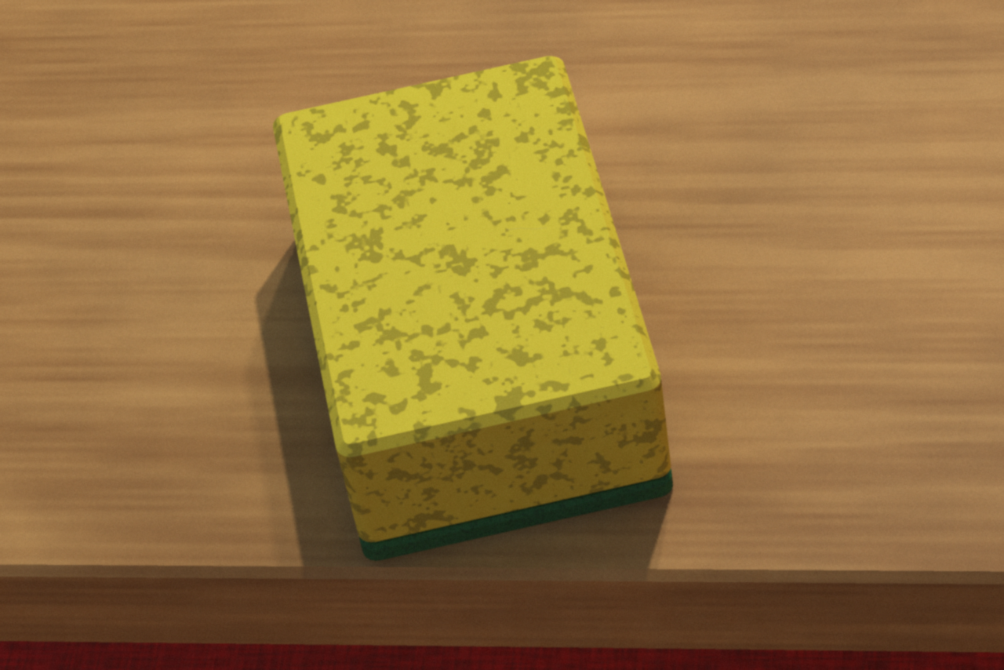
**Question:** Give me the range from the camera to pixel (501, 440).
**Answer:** 23.5 inches or so.

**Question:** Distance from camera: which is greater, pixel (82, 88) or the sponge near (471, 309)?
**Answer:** It's pixel (82, 88).

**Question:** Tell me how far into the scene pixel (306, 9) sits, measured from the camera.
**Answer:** Approximately 29.5 inches.

